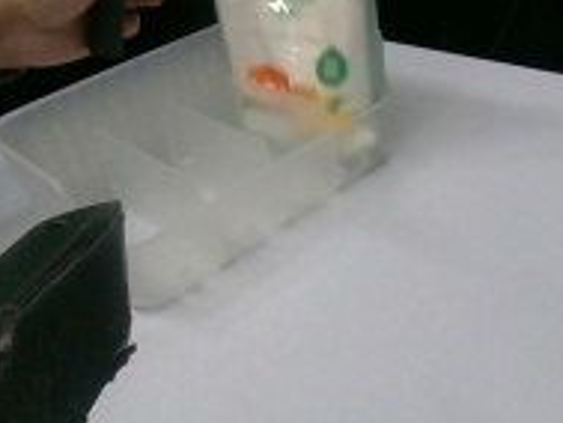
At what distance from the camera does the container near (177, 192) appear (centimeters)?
38.3 cm.
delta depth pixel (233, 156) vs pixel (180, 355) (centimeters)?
8.6 cm.
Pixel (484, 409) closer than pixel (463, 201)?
Yes.
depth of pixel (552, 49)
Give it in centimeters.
170.0 cm.
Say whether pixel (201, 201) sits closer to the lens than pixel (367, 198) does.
Yes.
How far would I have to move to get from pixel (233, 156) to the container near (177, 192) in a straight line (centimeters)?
5.7 cm.
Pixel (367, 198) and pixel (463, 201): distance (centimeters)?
6.2 cm.
